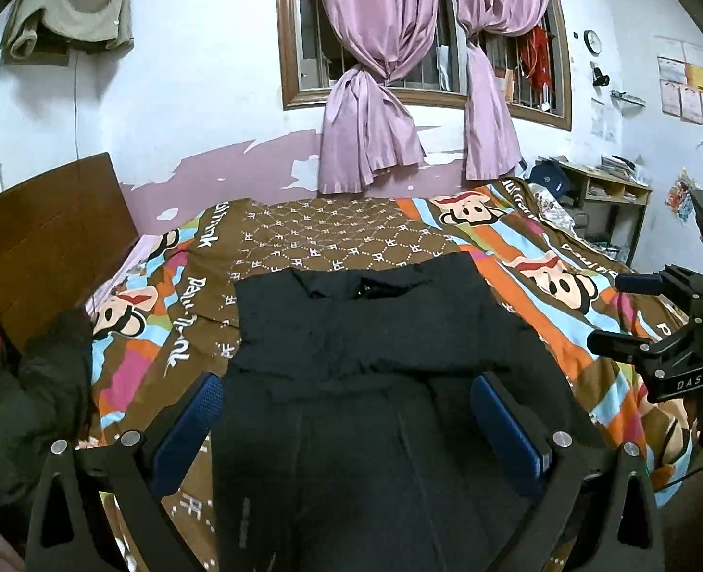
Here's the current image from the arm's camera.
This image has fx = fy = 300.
**Question:** Determine the additional camera distance of the spot at [493, 57] over the spot at [506, 456].
**Answer:** ~1.045 m

**Question:** Checking: how far is the spot at [158, 166] from my camera right now?
**Answer:** ~1.071 m

**Question:** Which is farther out, the spot at [376, 238] or the spot at [432, 122]?
**Answer:** The spot at [432, 122]

**Question:** What distance is there between the spot at [490, 104] and the spot at [485, 105]?
**Answer:** ~0.030 m

**Question:** Camera-to-spot at [485, 105] range?
**Answer:** ~1.163 m

